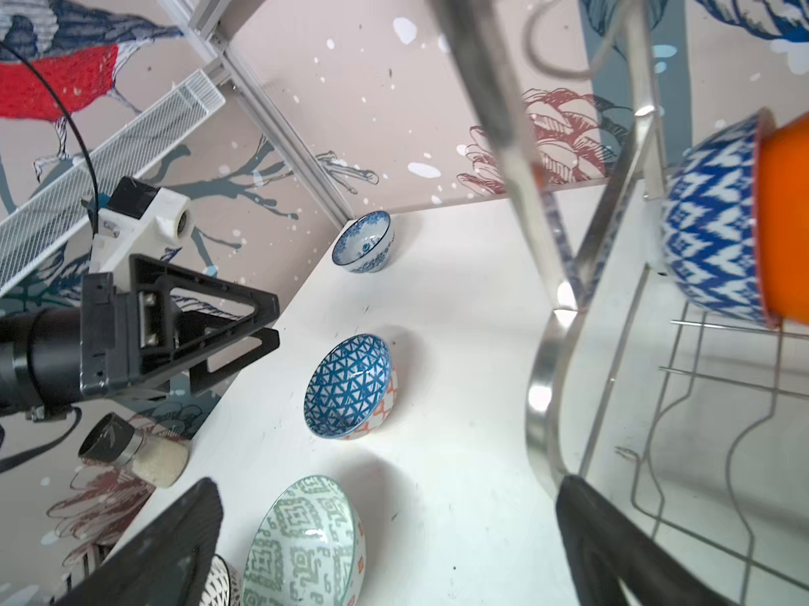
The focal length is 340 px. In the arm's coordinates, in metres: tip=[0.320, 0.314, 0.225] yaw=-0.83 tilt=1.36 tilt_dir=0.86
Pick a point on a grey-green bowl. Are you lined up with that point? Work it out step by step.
Grey-green bowl: at (301, 546)
Where the gripper would land if it went straight down: below the picture
Gap right in the picture ≈ -0.210 m
Gap up in the picture ≈ 0.065 m
Picture right, in the arm's axes = (cos(yaw), sin(yaw)) = (cos(-0.83), sin(-0.83)) = (0.675, -0.738)
Picture up, in the arm's axes = (-sin(yaw), cos(yaw)) = (0.738, 0.675)
Move = gap right · picture right + gap up · picture up = -0.210 · (0.675, -0.738) + 0.065 · (0.738, 0.675) = (-0.094, 0.199) m
Goal = tip + move = (0.320, 0.314) + (-0.094, 0.199) = (0.226, 0.513) m
Distance to move = √((-0.094)² + 0.199²) = 0.220 m
Lined up (within 0.02 m)? 0.220 ≥ 0.02, so no
